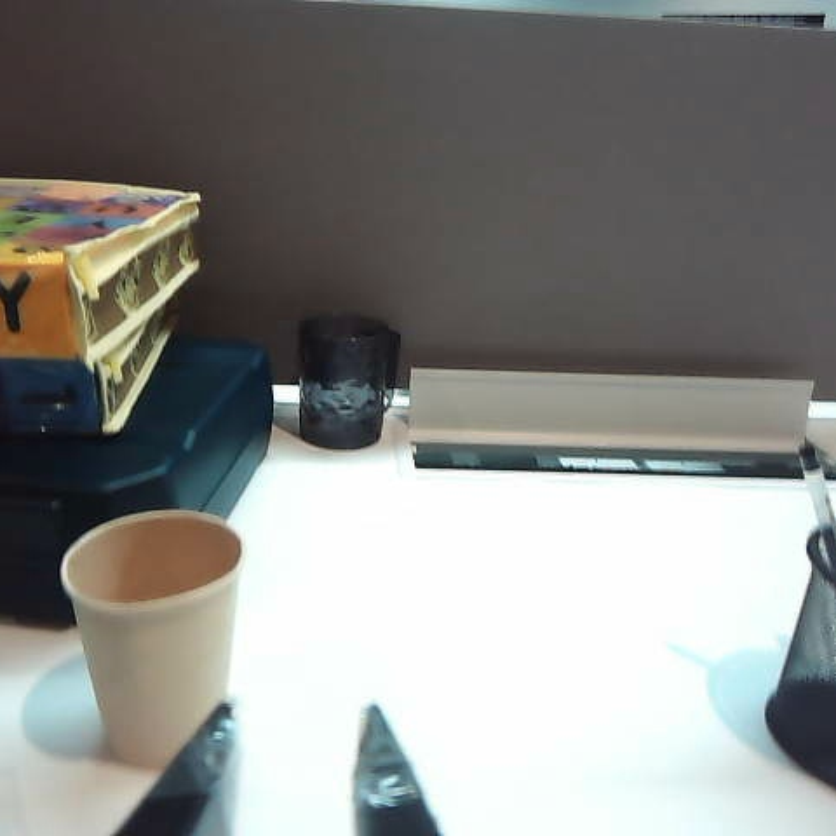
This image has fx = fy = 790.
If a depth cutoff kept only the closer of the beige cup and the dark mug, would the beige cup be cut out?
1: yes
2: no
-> 2: no
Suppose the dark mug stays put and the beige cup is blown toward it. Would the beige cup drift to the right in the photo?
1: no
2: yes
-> 2: yes
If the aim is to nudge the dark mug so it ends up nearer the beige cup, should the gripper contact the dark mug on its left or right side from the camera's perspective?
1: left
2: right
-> 2: right
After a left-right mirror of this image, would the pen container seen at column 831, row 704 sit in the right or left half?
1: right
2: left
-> 2: left
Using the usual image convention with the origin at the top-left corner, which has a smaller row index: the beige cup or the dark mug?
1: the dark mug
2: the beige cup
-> 1: the dark mug
